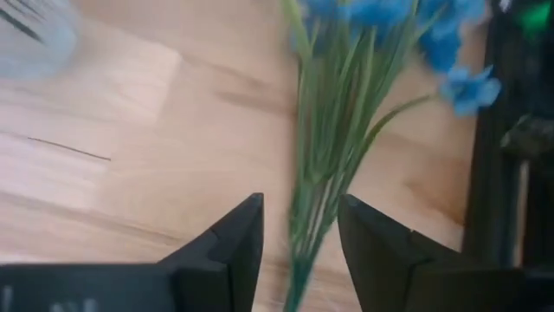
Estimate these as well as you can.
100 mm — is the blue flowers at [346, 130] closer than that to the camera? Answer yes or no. No.
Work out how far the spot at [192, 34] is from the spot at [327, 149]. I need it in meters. About 0.10 m, straight-line.
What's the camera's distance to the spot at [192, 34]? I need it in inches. It's roughly 6 in from the lens.
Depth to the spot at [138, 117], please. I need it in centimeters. 14 cm from the camera.
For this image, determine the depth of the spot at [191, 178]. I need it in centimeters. Around 15 cm.
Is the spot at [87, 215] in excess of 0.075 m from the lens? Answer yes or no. Yes.
